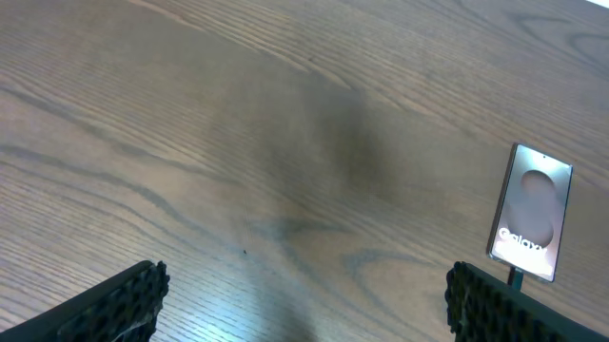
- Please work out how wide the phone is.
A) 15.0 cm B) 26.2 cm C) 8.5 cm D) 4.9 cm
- C)
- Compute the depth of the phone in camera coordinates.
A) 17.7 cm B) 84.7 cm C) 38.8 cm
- C)
